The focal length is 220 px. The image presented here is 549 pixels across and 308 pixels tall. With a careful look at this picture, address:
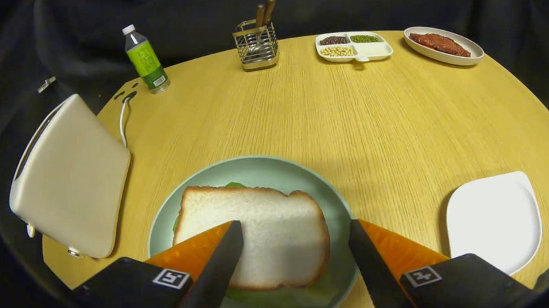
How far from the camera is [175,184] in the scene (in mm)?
263

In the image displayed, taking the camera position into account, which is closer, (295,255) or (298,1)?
(295,255)

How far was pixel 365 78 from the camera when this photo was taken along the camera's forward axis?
0.324m

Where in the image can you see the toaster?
(72, 181)

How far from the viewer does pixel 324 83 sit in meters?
0.339

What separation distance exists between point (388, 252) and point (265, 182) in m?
0.148

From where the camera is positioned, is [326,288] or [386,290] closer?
[386,290]

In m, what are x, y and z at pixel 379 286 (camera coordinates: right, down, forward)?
(0.048, 0.077, 0.080)

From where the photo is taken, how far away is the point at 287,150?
264 millimetres

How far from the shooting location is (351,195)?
0.206 meters

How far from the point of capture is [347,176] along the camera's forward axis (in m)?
0.221

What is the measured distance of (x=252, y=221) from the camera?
170mm

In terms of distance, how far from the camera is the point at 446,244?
0.141 m

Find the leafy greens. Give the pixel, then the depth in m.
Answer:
[284, 297], 0.141 m

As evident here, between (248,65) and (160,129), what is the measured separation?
0.726 ft

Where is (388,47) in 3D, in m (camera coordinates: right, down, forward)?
(0.226, -0.248, 0.354)

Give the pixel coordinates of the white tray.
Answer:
[494, 221]

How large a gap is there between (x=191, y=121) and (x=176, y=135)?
3.8cm

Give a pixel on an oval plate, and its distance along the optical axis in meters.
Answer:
[443, 45], 0.312 meters

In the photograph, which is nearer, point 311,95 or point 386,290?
point 386,290

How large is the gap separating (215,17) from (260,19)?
0.281m

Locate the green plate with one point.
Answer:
(342, 210)

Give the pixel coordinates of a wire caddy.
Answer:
[257, 44]
